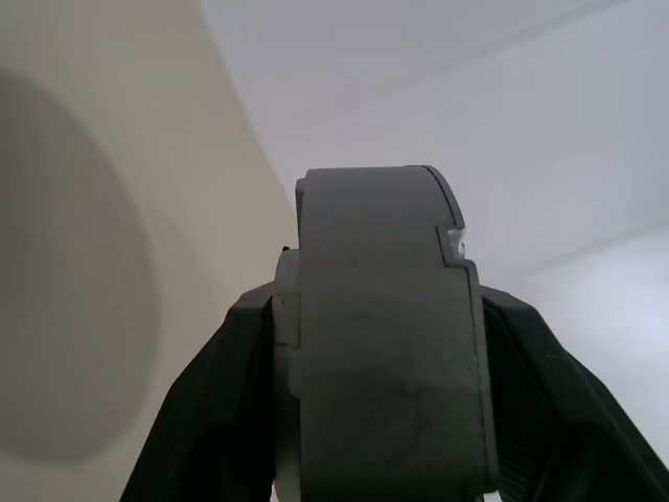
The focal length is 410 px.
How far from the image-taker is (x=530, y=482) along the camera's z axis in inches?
2.42

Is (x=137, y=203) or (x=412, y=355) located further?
(x=137, y=203)

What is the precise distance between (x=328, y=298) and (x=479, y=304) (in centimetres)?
2.5

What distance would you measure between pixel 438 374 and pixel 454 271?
0.018 meters

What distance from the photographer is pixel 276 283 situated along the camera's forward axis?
7.7 centimetres

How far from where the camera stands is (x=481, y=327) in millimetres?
65

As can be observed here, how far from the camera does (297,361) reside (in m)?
0.064

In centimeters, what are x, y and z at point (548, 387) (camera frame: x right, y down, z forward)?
(3.1, 2.0, 5.9)

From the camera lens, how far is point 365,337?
64mm

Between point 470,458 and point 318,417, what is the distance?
0.074 ft

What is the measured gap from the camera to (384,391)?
0.061 m

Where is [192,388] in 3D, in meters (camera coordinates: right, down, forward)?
(-0.022, 0.021, 0.062)

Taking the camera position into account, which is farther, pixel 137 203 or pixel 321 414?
pixel 137 203

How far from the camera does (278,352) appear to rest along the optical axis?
71 millimetres

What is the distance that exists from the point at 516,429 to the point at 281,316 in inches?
1.67

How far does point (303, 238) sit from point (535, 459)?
5.0 centimetres

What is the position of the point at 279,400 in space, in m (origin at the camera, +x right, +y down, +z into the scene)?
(-0.009, 0.025, 0.070)

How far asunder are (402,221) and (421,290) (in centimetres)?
1.5

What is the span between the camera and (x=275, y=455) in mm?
70

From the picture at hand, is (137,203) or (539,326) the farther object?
(137,203)

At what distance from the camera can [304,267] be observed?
70 millimetres
